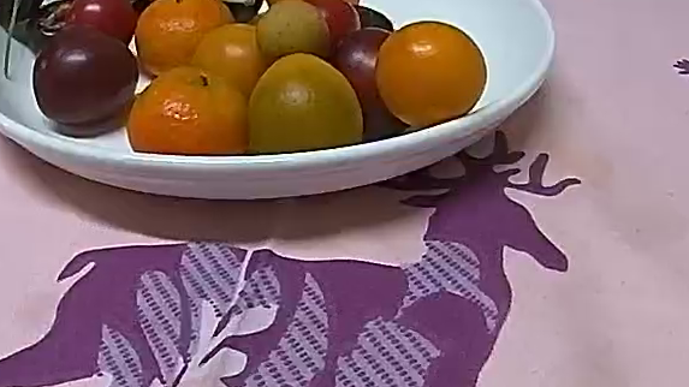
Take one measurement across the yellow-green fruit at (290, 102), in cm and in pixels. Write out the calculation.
Physical size: about 3.5 cm
Opposite edges: (249, 106), (357, 98)
Size in pixels = sqrt((357 - 249)^2 + (106 - 98)^2) = 108 px
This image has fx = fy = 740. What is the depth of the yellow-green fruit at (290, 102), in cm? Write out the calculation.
Depth = focal length * physical size / size in pixels = 740 * 3.5 / 108 = 24.0 cm
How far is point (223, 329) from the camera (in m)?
0.215
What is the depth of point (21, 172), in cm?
27.9
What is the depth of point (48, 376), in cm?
20.8
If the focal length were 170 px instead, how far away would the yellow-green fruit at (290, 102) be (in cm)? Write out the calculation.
Depth = focal length * physical size / size in pixels = 170 * 3.5 / 108 = 5.5 cm
